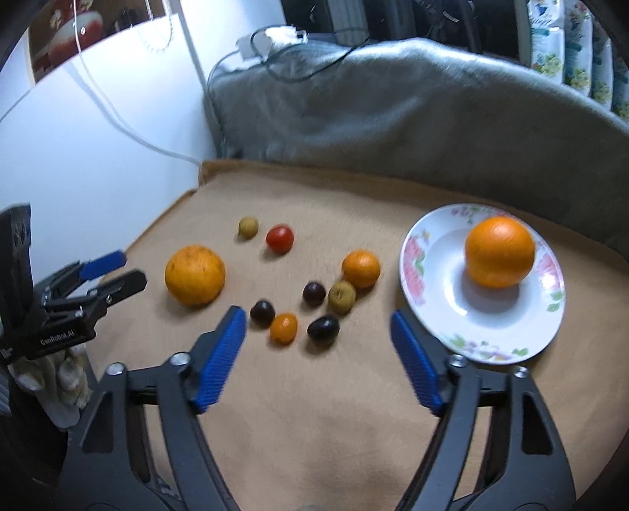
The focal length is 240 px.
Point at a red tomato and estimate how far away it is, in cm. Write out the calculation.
Location: (280, 238)
Opposite edges: (273, 227), (288, 251)
Size in pixels = sqrt((288 - 273)^2 + (251 - 227)^2) = 28 px
Actual size ≈ 3.2 cm
Distance = focal length * actual size / size in pixels = 240 * 3.2 / 28 = 27.4 cm
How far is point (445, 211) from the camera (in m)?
0.23
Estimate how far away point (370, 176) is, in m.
0.32
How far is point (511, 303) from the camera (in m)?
0.17
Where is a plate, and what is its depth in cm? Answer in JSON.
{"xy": [499, 327], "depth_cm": 16.1}
